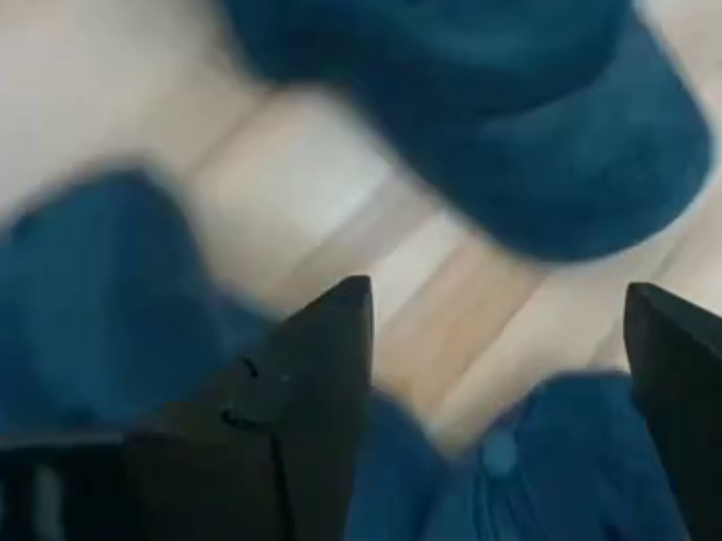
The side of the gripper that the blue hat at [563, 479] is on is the right.
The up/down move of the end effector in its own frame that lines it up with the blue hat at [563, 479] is 15 centimeters down.
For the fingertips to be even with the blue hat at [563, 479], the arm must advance 12 centimeters.
